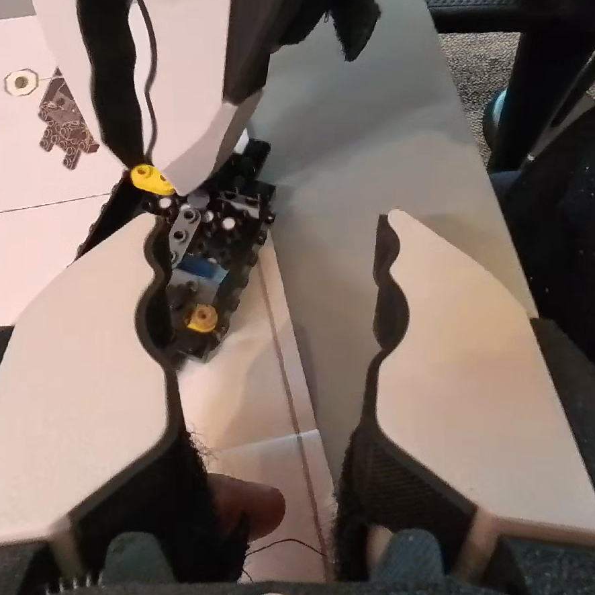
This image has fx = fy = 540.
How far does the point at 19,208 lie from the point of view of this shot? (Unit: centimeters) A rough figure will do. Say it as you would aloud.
Nineteen centimetres
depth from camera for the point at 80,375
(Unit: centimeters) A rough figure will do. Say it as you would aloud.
Eight centimetres
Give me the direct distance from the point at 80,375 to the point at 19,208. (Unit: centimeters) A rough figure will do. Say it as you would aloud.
Thirteen centimetres
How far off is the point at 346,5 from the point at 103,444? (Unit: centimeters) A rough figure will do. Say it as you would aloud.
Eleven centimetres
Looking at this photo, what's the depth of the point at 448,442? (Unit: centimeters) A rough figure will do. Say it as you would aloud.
Seven centimetres
